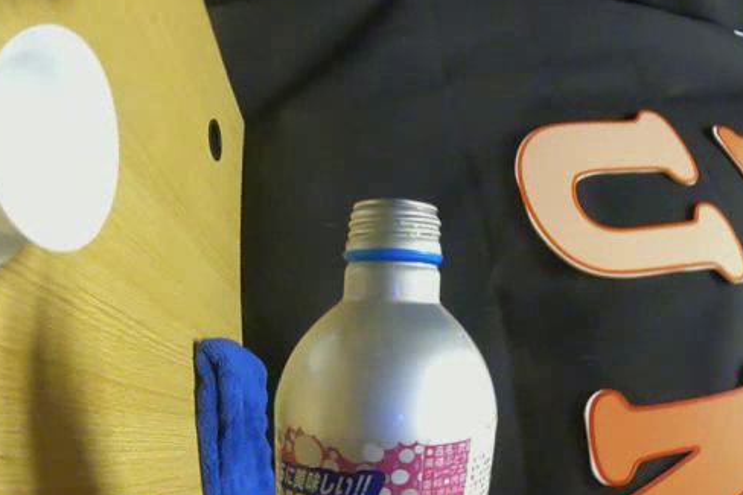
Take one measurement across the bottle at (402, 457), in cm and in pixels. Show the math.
Real size: about 5.3 cm
Edge pixels: (276, 457), (492, 457)
Size in pixels = 492 - 276 = 216 px
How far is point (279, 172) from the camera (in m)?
0.581
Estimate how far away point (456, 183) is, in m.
0.550
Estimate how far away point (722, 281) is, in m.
0.477
